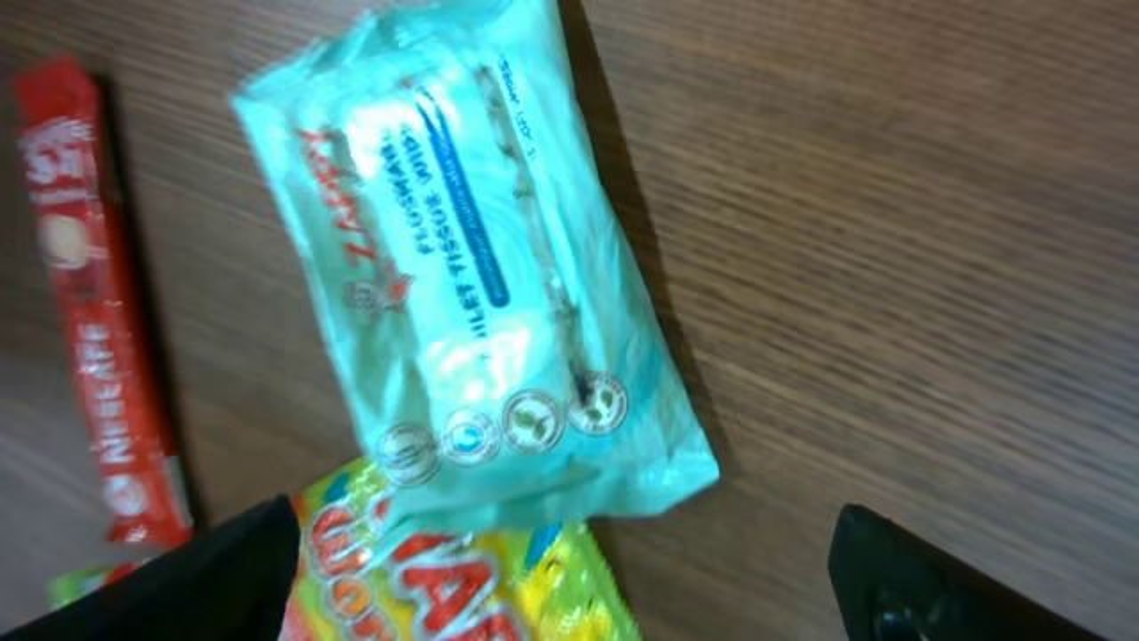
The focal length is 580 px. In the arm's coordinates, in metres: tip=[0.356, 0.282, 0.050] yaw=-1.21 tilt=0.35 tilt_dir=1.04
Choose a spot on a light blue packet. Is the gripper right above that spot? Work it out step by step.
Light blue packet: at (527, 428)
Going straight down, the gripper lands at: (601, 447)
Error right in the picture ≈ -0.017 m
Error up in the picture ≈ 0.004 m
Picture right, in the arm's axes = (cos(yaw), sin(yaw)) = (cos(-1.21), sin(-1.21)) = (0.353, -0.936)
Picture up, in the arm's axes = (-sin(yaw), cos(yaw)) = (0.936, 0.353)
Move = error right · picture right + error up · picture up = -0.017 · (0.353, -0.936) + 0.004 · (0.936, 0.353) = (-0.002, 0.017) m
New position = tip + move = (0.356, 0.282) + (-0.002, 0.017) = (0.354, 0.299) m
Distance to move = √((-0.002)² + 0.017²) = 0.017 m
Lined up (within 0.02 m)? 0.017 < 0.02, so yes
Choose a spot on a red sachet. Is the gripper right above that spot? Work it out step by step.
Red sachet: at (64, 145)
Going straight down, the gripper lands at: (601, 447)
Error right in the picture ≈ -0.168 m
Error up in the picture ≈ 0.074 m
Picture right, in the arm's axes = (cos(yaw), sin(yaw)) = (cos(-1.21), sin(-1.21)) = (0.353, -0.936)
Picture up, in the arm's axes = (-sin(yaw), cos(yaw)) = (0.936, 0.353)
Move = error right · picture right + error up · picture up = -0.168 · (0.353, -0.936) + 0.074 · (0.936, 0.353) = (0.010, 0.183) m
New position = tip + move = (0.356, 0.282) + (0.010, 0.183) = (0.366, 0.465) m
Distance to move = √(0.010² + 0.183²) = 0.183 m
Lined up (within 0.02 m)? 0.183 ≥ 0.02, so no
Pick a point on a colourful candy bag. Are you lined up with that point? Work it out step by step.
Colourful candy bag: at (500, 586)
Going straight down, the gripper lands at: (601, 447)
Error right in the picture ≈ -0.028 m
Error up in the picture ≈ -0.046 m
Picture right, in the arm's axes = (cos(yaw), sin(yaw)) = (cos(-1.21), sin(-1.21)) = (0.353, -0.936)
Picture up, in the arm's axes = (-sin(yaw), cos(yaw)) = (0.936, 0.353)
Move = error right · picture right + error up · picture up = -0.028 · (0.353, -0.936) + (-0.046) · (0.936, 0.353) = (-0.053, 0.010) m
New position = tip + move = (0.356, 0.282) + (-0.053, 0.010) = (0.303, 0.292) m
Distance to move = √((-0.053)² + 0.010²) = 0.054 m
Lined up (within 0.02 m)? 0.054 ≥ 0.02, so no
